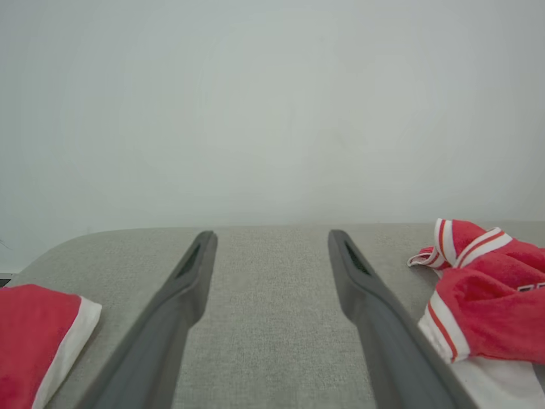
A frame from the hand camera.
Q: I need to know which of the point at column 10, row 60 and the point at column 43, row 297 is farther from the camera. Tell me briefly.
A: The point at column 10, row 60 is the more distant one.
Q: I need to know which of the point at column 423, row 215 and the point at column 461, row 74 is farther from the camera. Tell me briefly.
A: The point at column 423, row 215 is the more distant one.
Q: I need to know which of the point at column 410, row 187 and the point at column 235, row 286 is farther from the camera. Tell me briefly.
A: The point at column 410, row 187 is the more distant one.
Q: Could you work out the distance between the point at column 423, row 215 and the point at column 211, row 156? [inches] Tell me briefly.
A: approx 21.0 inches
